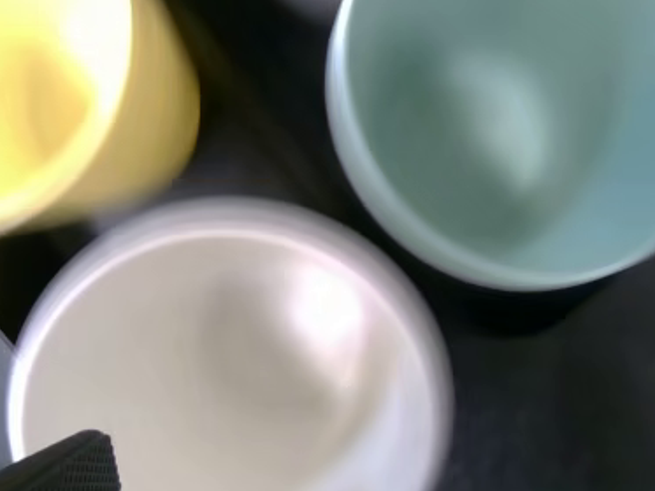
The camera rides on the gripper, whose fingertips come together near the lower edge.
In the camera picture, the jaws need to travel toward the yellow cup at (16, 83) by going up.
Moving straight along its axis, the tool tip reaches the level of the yellow cup at (16, 83) after 4.1 inches.
The yellow cup at (16, 83) is positioned to the gripper's left.
